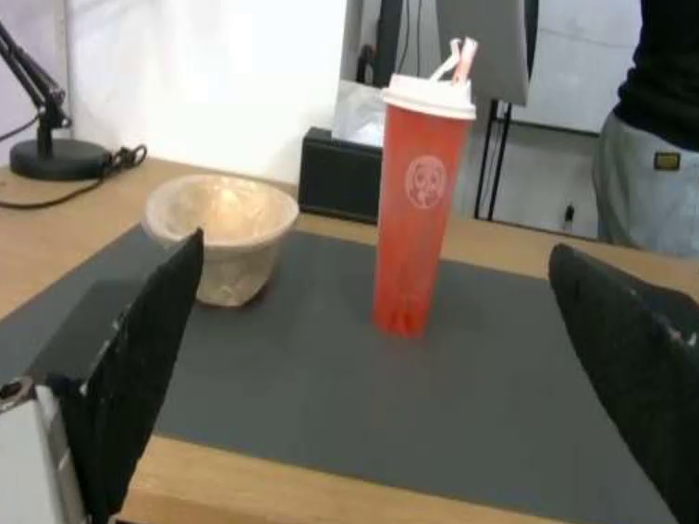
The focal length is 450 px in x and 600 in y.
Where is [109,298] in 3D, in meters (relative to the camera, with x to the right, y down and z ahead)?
(-0.052, 0.006, 0.095)

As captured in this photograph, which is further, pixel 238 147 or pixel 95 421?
pixel 238 147

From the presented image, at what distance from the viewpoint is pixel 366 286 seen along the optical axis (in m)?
0.542

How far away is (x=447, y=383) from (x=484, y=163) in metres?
2.566

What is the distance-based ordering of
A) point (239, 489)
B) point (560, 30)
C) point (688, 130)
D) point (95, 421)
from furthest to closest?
1. point (560, 30)
2. point (688, 130)
3. point (239, 489)
4. point (95, 421)

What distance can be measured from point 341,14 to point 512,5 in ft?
3.640

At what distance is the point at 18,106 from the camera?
33.71 inches

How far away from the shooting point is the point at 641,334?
0.094 m

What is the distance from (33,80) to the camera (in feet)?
2.257

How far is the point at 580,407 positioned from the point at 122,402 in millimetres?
409

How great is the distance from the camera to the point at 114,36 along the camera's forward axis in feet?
2.796

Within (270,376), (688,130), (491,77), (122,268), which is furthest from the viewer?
(491,77)

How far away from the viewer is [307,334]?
16.96 inches

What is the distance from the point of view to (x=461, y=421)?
1.185 ft

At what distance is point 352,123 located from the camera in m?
0.760

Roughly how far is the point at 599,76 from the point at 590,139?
33.9 cm

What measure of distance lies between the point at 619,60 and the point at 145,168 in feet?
9.065

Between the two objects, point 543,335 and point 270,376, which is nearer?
point 270,376

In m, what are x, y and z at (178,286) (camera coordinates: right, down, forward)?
(-0.044, 0.005, 0.115)

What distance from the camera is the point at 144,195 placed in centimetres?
69.7

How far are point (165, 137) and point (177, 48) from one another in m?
0.134

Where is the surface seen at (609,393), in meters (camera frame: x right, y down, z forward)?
(0.060, 0.023, 0.104)

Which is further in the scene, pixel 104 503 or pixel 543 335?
pixel 543 335
